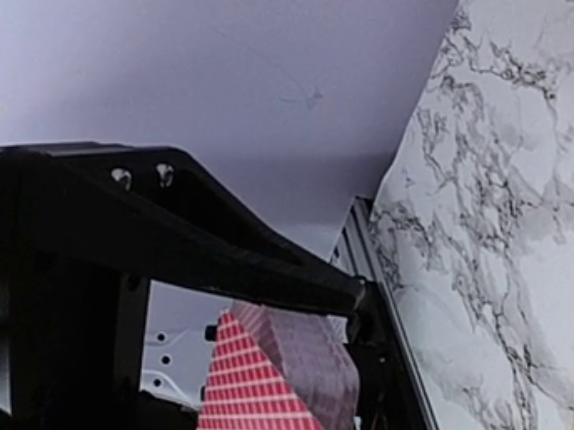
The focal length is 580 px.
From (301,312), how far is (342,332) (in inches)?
17.85

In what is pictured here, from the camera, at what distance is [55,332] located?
14.3 centimetres

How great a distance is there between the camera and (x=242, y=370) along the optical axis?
111 mm

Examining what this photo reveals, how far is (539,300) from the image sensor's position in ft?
0.988

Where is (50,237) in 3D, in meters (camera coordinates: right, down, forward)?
(-0.056, 0.005, 0.129)

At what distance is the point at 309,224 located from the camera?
2.159 ft

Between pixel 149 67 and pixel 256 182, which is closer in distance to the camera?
pixel 149 67

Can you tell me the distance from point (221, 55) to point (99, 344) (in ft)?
1.348

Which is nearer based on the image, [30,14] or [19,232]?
[19,232]

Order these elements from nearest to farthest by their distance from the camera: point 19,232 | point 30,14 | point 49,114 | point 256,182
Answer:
1. point 19,232
2. point 30,14
3. point 49,114
4. point 256,182

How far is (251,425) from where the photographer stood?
0.103 meters

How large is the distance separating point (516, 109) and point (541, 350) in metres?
0.160

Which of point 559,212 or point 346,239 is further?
point 346,239

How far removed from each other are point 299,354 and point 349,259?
1.687 ft

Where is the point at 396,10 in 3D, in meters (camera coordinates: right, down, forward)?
(0.100, -0.193, 0.511)

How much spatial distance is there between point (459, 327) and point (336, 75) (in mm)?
281

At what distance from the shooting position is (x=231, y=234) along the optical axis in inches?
5.93

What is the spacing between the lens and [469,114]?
41.6 cm

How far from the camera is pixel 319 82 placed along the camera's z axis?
1.809ft

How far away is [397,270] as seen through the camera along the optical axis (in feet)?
1.617

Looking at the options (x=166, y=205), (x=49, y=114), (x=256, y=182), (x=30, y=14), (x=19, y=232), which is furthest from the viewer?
(x=256, y=182)

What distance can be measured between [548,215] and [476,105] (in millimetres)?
131

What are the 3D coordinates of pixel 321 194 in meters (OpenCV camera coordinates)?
(0.038, -0.023, 0.634)
